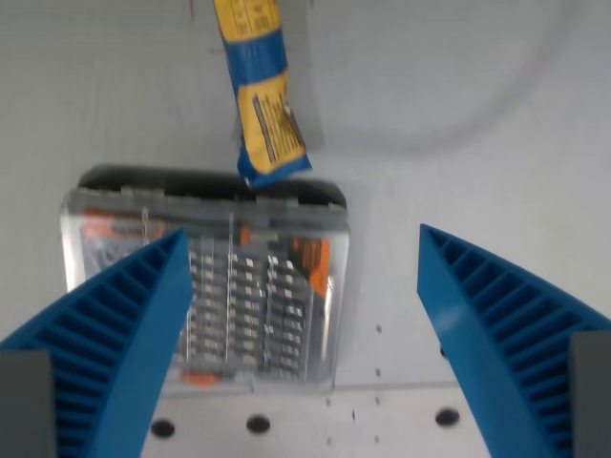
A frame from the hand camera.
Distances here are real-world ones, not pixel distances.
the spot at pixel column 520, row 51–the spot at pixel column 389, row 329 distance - 19.5 cm
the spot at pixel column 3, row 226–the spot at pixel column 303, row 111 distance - 20.0 cm
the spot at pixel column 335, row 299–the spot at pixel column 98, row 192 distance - 15.7 cm
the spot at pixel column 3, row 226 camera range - 36.3 cm
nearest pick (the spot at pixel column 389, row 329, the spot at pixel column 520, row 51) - The spot at pixel column 520, row 51
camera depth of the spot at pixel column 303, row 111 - 33.9 cm
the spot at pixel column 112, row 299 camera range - 11.8 cm
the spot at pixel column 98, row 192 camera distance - 34.4 cm
